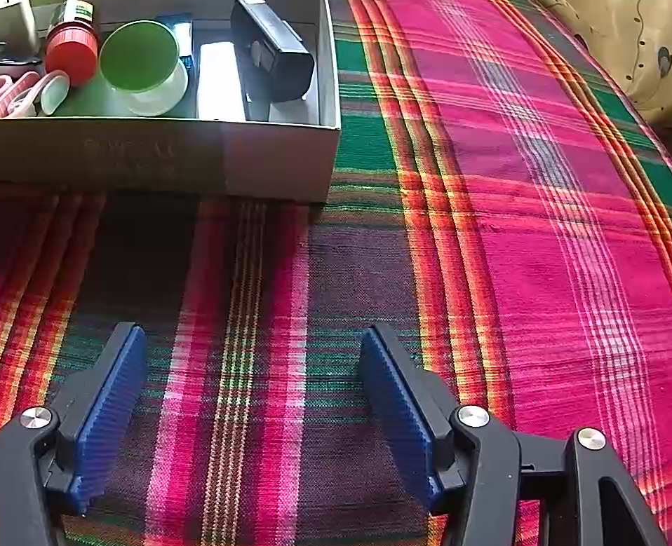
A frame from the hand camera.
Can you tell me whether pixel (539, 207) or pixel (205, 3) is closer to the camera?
pixel (539, 207)
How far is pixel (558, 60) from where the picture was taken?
0.269 m
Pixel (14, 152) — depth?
0.124 m
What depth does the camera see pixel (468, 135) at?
0.195 m
